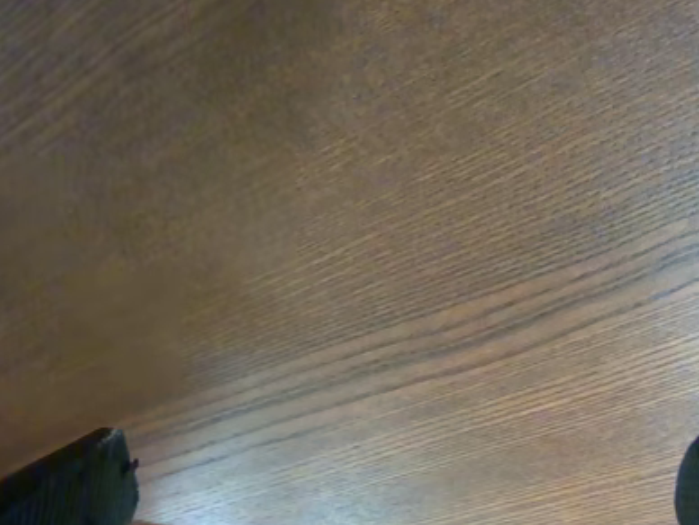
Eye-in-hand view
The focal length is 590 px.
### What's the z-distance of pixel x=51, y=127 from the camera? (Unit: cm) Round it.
I'd say 27 cm.

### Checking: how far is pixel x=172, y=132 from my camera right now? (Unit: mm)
About 255 mm.

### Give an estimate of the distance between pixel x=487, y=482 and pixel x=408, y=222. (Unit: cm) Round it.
Straight line: 12 cm.

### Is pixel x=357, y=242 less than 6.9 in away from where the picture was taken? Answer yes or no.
No

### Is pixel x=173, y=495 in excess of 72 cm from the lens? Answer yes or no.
No

